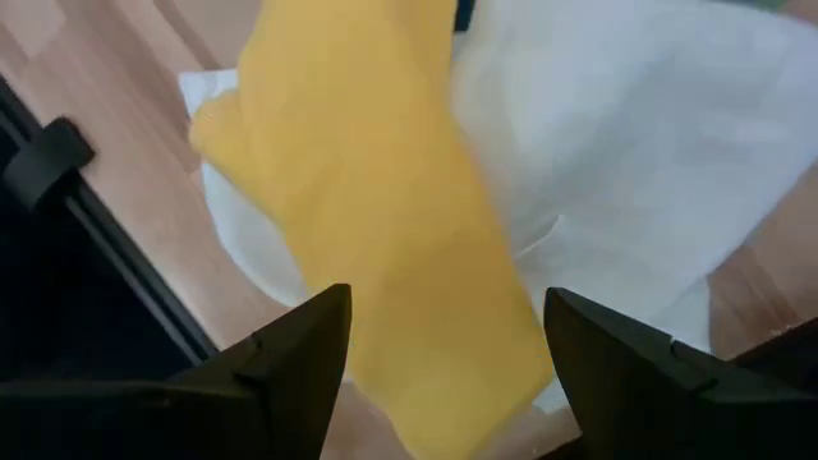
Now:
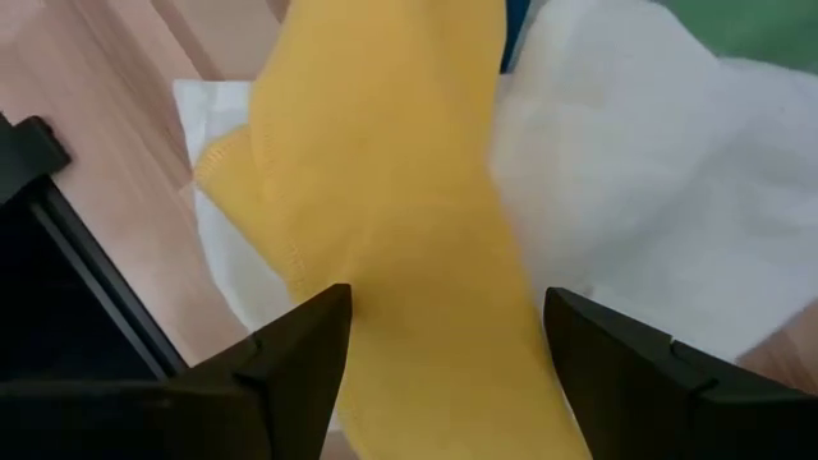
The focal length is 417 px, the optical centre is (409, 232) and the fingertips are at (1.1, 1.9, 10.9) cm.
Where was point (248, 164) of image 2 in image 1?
[238, 126]
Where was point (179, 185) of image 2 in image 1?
[190, 170]
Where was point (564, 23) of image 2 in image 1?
out of view
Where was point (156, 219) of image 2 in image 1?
[173, 203]
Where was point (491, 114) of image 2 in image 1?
[449, 66]
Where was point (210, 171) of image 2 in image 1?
[205, 132]
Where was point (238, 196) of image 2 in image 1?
[232, 155]
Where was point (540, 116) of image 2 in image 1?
[493, 64]
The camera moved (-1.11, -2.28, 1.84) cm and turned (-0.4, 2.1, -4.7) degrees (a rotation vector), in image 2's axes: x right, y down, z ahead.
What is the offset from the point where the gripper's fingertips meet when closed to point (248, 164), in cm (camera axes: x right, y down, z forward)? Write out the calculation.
In image 1: (238, 126)
Lens distortion: small
Without the rotation = (238, 126) rotated by (0.4, -2.1, 4.7) degrees = (229, 107)
Disparity in y = 107 - 164 = -57 px
Pixels from centre = 107 - 232 = -125 px
Depth = (focal length · move down - pixels from centre · move ahead) / disparity = (417 · (-2.28) - (-125) · 1.84) / (-57) = (-950.76 - (-230)) / (-57) = -720.76 / (-57) = 12.6 cm
Right of the camera = (x - centre x) · depth / focal length = (248 - 409) · 12.6 / 417 = -4.9 cm
Down from the camera = (y - centre y) · depth / focal length = (164 - 232) · 12.6 / 417 = -2.1 cm
Offset = (right, down, depth) - fingertips = (-4.9, -2.1, 12.6) - (1.1, 1.9, 10.9) = (-6.0, -4.0, 1.7) cm
Would the fingertips close on that exact spot? no
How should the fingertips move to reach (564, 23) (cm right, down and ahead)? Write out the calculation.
In image 1: out of view, so can't triangulate
Estimated depth ≈ 12.1 cm
Right of the camera = (x - centre x) · depth / focal length = (564 - 409) · 12.1 / 417 = 4.5 cm
Down from the camera = (y - centre y) · depth / focal length = (23 - 232) · 12.1 / 417 = -6.1 cm
Offset = (right, down, depth) - fingertips = (4.5, -6.1, 12.1) - (1.1, 1.9, 10.9) = (3.4, -8.0, 1.2) cm
Would the fingertips close on that exact spot? no
